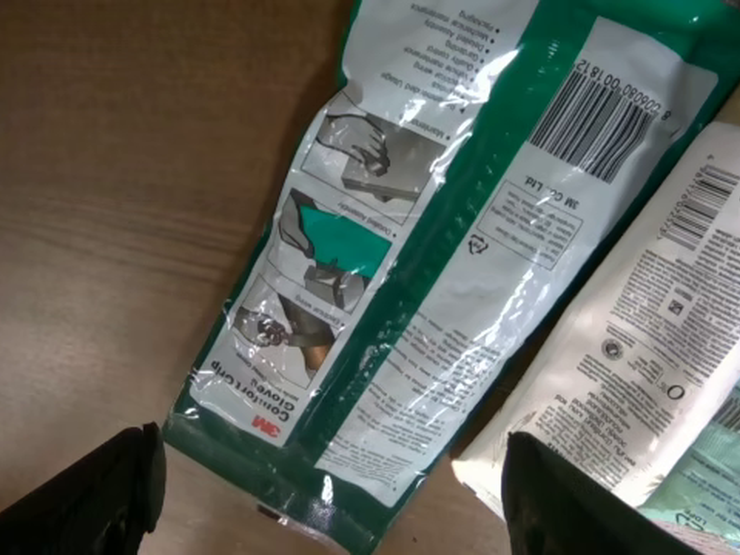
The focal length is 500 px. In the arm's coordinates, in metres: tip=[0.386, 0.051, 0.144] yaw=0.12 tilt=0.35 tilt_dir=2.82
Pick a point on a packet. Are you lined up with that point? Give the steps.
Packet: at (518, 110)
Going straight down, the gripper lands at: (419, 272)
Gap right in the picture: about 0.033 m
Gap up in the picture: about 0.067 m
Picture right, in the arm's axes = (cos(yaw), sin(yaw)) = (cos(0.12), sin(0.12)) = (0.993, 0.120)
Picture up, in the arm's axes = (-sin(yaw), cos(yaw)) = (-0.120, 0.993)
Move = gap right * picture right + gap up * picture up = 0.033 * (0.993, 0.120) + 0.067 * (-0.120, 0.993) = (0.025, 0.070) m
Target = tip + move = (0.386, 0.051) + (0.025, 0.070) = (0.411, 0.121) m
Distance to move = sqrt(0.025^2 + 0.070^2) = 0.074 m
Lined up (within 0.02 m)? 0.074 >= 0.02, so no
